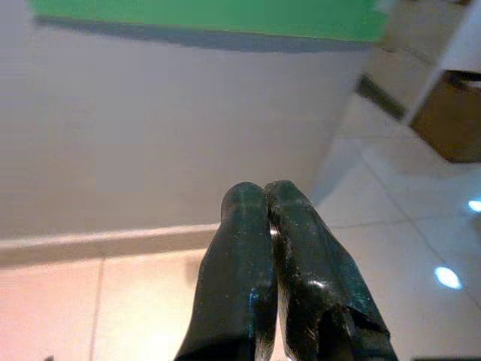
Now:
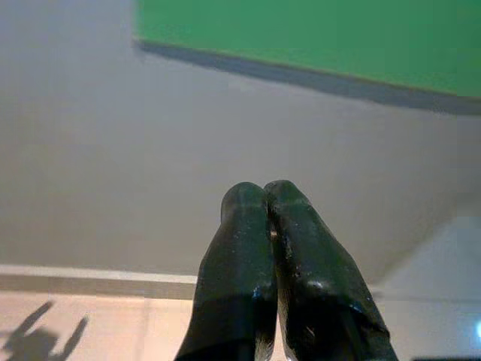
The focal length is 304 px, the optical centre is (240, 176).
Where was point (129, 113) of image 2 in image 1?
[20, 71]
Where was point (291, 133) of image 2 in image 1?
[158, 72]
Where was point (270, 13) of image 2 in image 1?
out of view
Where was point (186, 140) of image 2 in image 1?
[76, 90]
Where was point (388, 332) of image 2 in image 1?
on the gripper
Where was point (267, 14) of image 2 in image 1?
out of view
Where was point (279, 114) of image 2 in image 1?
[143, 57]
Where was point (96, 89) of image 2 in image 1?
out of view
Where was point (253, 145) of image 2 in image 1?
[132, 88]
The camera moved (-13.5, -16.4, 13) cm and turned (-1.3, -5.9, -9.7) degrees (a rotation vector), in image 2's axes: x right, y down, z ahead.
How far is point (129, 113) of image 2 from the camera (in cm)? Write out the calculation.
Match in image 1: (20, 71)
Lens distortion: small
Without the rotation = (20, 71) rotated by (1.3, 5.9, 9.7) degrees = (82, 39)
Parallax in y = 39 - 113 = -74 px
Pixels from centre = 39 - 176 = -137 px
Depth = (focal length * move down - pixels from centre * move ahead) / parallax = (304 * (-16.4) - (-137) * 13) / (-74) = (-4985.6 - (-1781)) / (-74) = -3204.6 / (-74) = 43.3 cm
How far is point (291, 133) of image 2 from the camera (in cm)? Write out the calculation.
Match in image 1: (158, 72)
Lens distortion: small
Without the rotation = (158, 72) rotated by (1.3, 5.9, 9.7) degrees = (209, 57)
Parallax in x = 209 - 291 = -82 px
Pixels from centre = 209 - 240 = -31 px
Depth = (focal length * move right - pixels from centre * move ahead) / parallax = (304 * (-13.5) - (-31) * 13) / (-82) = (-4104 - (-403)) / (-82) = -3701 / (-82) = 45.1 cm
